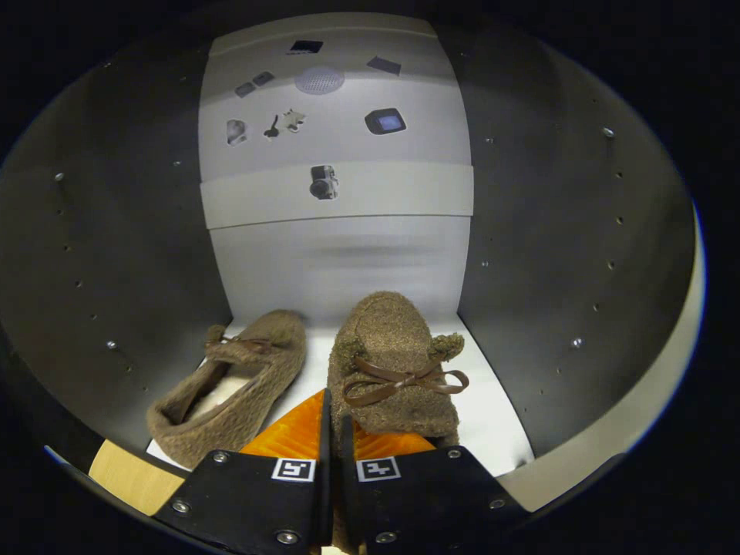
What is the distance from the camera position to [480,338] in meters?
0.283

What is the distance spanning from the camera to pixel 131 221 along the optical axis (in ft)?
0.463

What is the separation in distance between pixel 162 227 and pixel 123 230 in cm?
5.4

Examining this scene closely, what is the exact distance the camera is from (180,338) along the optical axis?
0.675ft

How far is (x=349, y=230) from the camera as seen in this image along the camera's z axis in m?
0.286

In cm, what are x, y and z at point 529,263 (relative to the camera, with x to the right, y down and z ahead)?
(13.8, -1.5, 18.5)

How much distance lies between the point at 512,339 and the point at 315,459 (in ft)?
0.710

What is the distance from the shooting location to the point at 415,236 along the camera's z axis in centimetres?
29.3

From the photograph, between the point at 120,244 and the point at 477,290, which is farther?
the point at 477,290

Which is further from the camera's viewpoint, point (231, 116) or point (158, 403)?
point (231, 116)

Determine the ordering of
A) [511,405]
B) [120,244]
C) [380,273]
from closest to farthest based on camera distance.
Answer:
[120,244] → [511,405] → [380,273]

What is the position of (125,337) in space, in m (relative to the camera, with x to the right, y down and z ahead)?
(-0.200, 0.056, 0.129)

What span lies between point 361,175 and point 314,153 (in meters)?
0.061

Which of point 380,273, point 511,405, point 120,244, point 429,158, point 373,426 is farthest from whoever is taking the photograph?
point 380,273

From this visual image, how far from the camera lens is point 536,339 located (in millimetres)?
174

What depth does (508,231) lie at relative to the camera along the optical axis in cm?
21.5

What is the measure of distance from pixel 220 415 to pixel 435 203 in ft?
1.000

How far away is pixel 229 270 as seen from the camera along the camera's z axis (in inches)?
11.73

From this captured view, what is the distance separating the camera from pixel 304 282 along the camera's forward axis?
0.311 m

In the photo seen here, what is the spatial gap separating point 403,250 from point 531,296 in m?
0.161

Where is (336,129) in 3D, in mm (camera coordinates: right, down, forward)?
(-31, -193, 239)

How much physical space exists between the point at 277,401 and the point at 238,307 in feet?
0.612

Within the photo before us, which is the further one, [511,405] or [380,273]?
[380,273]
